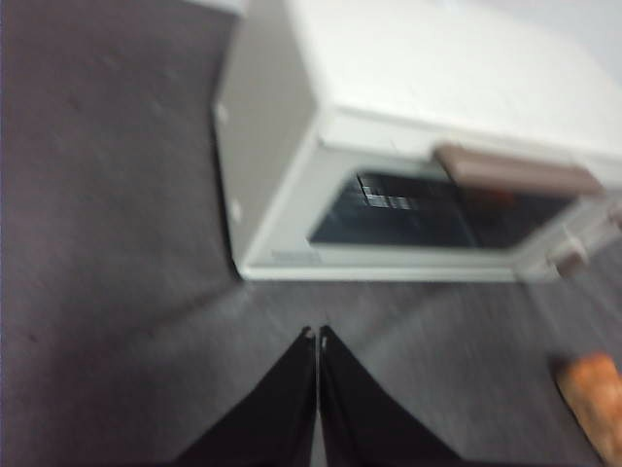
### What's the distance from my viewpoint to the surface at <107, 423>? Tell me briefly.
From the viewpoint of this photo, the surface at <107, 423> is 27.4 centimetres away.

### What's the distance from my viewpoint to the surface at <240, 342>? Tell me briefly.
From the viewpoint of this photo, the surface at <240, 342> is 34.1 centimetres away.

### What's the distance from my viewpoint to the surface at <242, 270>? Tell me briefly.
From the viewpoint of this photo, the surface at <242, 270> is 34.0 centimetres away.

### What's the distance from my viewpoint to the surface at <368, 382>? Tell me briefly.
From the viewpoint of this photo, the surface at <368, 382> is 8.8 centimetres away.

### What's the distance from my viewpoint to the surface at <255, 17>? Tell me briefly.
From the viewpoint of this photo, the surface at <255, 17> is 33.5 centimetres away.

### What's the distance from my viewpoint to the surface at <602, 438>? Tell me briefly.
From the viewpoint of this photo, the surface at <602, 438> is 39.5 centimetres away.

